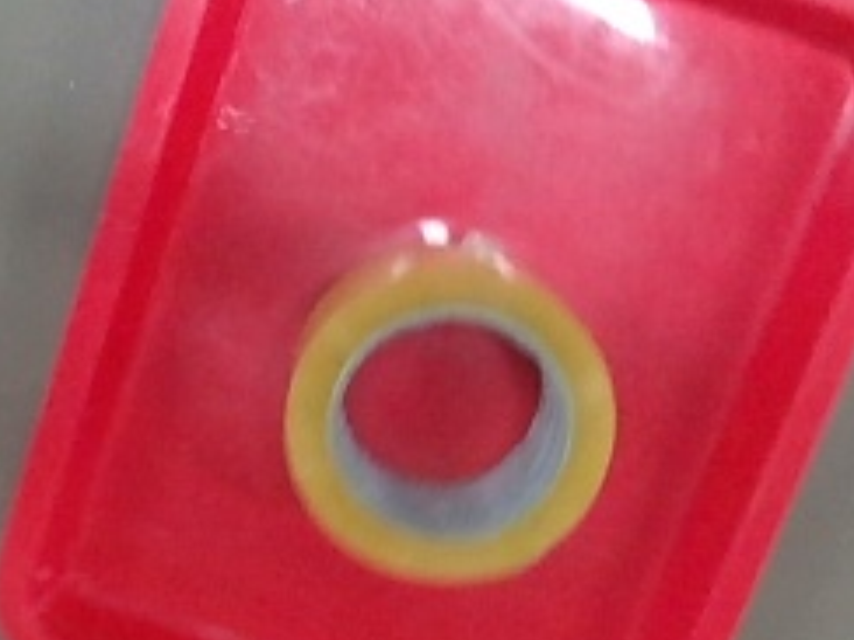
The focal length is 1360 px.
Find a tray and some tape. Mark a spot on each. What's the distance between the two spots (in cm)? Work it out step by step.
Tray: pixel (558, 99), depth ≈ 48.5 cm
Tape: pixel (316, 421), depth ≈ 46.6 cm
Offset in the image plane ≈ 14.2 cm
Depth offset = 48.5 - 46.6 = 1.9 cm
Straight-line distance = √(offset in the image plane² + depth offset²) = √(14.2² + 1.9²) = 14.3 cm
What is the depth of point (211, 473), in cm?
51.9
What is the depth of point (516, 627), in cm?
52.8
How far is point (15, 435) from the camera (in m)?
0.52
